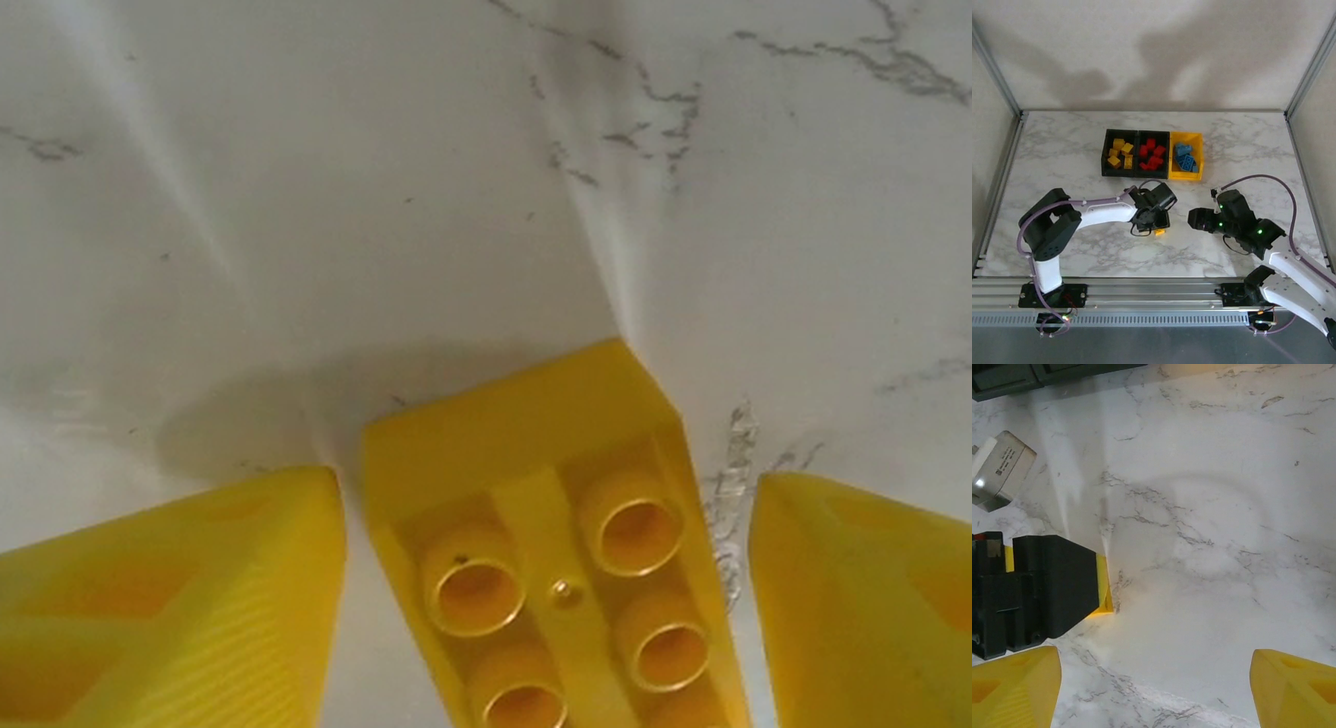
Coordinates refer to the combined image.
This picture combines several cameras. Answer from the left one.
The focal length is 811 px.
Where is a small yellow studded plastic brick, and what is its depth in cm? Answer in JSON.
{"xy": [522, 470], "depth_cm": 7.6}
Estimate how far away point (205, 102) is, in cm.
7.7
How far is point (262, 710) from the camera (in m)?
0.07
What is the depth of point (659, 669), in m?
0.08
